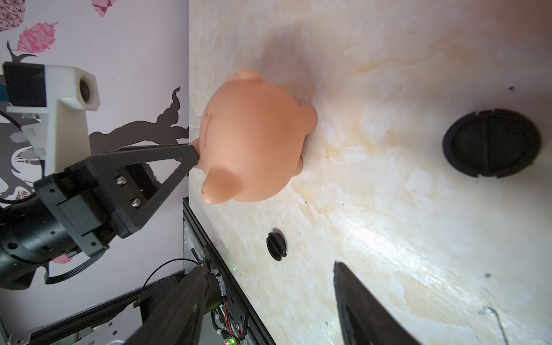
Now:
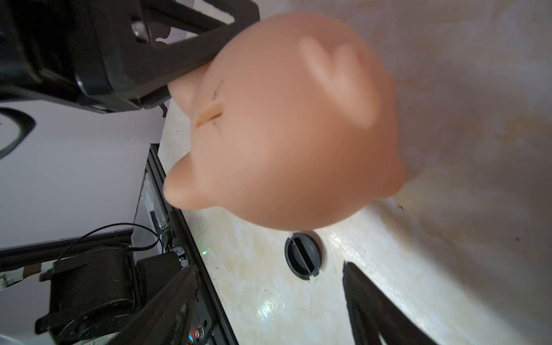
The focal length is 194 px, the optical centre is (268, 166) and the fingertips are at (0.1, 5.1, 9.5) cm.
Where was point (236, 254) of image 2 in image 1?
[248, 261]
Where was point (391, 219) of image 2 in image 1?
[304, 210]
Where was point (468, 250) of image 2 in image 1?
[331, 216]
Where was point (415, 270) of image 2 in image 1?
[319, 234]
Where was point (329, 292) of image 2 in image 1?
[293, 263]
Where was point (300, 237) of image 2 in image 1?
[272, 235]
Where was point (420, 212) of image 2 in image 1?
[312, 203]
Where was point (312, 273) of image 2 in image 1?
[282, 255]
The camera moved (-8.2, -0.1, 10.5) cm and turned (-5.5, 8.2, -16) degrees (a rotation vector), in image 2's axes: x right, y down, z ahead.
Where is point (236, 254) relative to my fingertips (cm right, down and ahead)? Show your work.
Match in image 1: (248, 261)
Lens distortion: small, but non-square pixels can throw off triangulation
Depth by eye ≈ 23.8 cm
Right of the camera ≈ -4.0 cm
Down from the camera ≈ 10.2 cm
From the fingertips = (right, down, depth) − fingertips = (-4.0, 10.2, 23.8) − (0.1, 5.1, 9.5) = (-4.1, 5.1, 14.3) cm
Between the fingers? no
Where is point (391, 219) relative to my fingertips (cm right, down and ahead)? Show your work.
Match in image 1: (304, 210)
Lens distortion: small
Corrected for the turn = (304, 210) rotated by (5.5, -8.2, 16) degrees = (265, 195)
Parallax in x = 265 − 391 = -126 px
Pixels from centre = 265 − 268 = -3 px
Depth = (focal length × move right − pixels from centre × move ahead) ÷ parallax = (194 × (-8.2) − (-3) × 10.5) ÷ (-126) = (-1590.8 − (-31.5)) ÷ (-126) = -1559.3 ÷ (-126) = 12.4 cm
Right of the camera ≈ 7.9 cm
Down from the camera ≈ 3.2 cm
From the fingertips = (right, down, depth) − fingertips = (7.9, 3.2, 12.4) − (0.1, 5.1, 9.5) = (7.8, -1.9, 2.9) cm
Between the fingers? no
